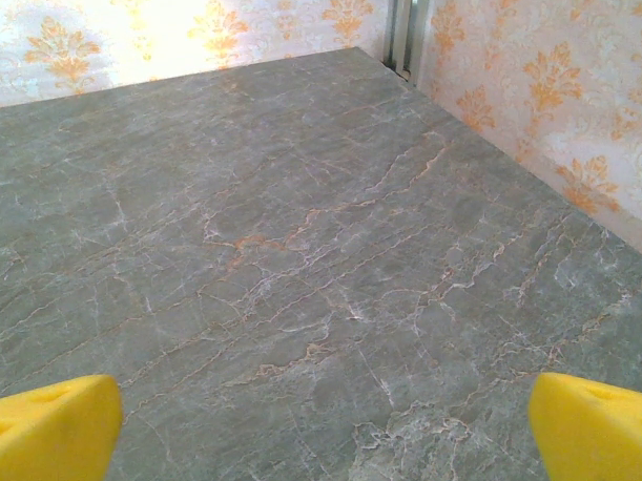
Depth reading at the spot at pixel (484, 229)? -> 250 mm
What is the true 3D distance from the spot at pixel (61, 103) to the spot at pixel (4, 431)? -> 396 mm
Where along the depth axis is the spot at pixel (4, 431), counting from the camera? -> 69 mm
Work out how far the spot at pixel (515, 286) is from the camera's viewpoint. -> 218 mm
From the camera, how far is the spot at pixel (387, 194)? -> 276 mm
